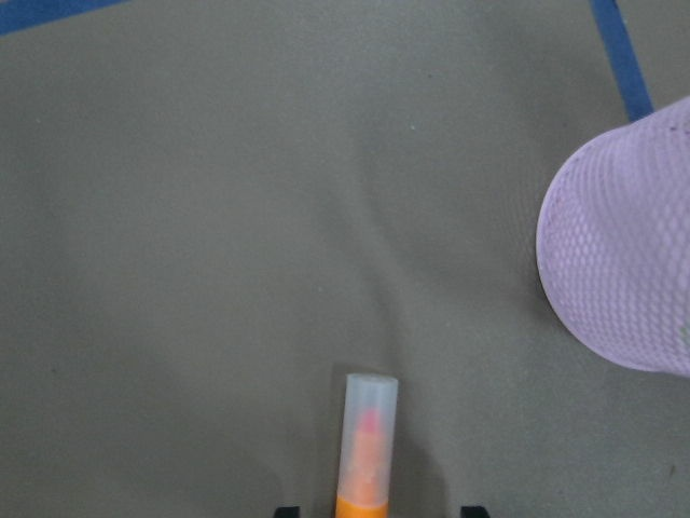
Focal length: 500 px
[request] The orange pen at x=367, y=447 from the spot at x=501, y=139, distance, in centimetres? Return JSON.
[reply] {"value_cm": 10.8}
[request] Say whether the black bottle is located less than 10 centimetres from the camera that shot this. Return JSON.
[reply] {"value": null}
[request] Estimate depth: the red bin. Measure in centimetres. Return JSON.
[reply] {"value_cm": null}
